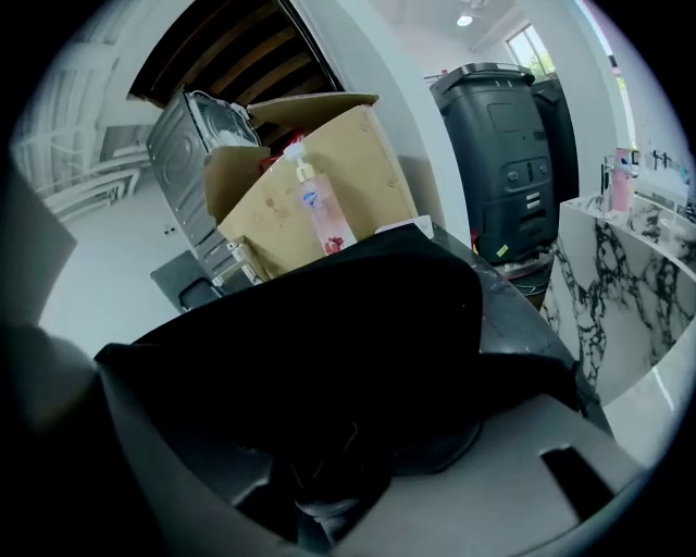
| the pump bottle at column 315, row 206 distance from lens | 28.7 cm. |
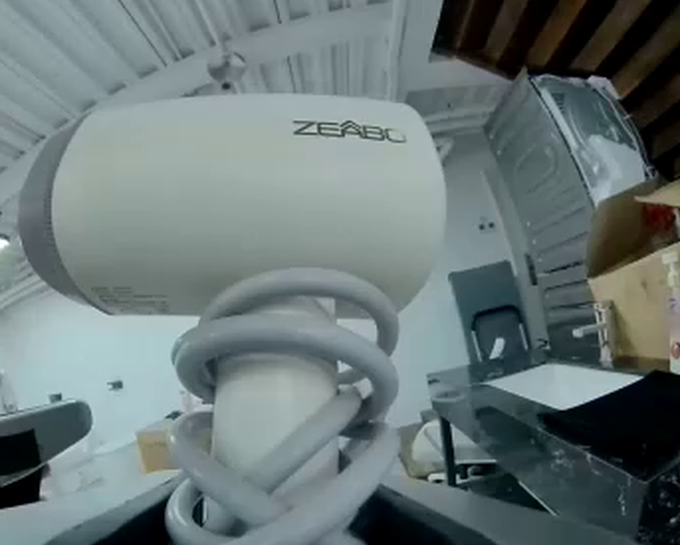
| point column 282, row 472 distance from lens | 6.6 cm. |
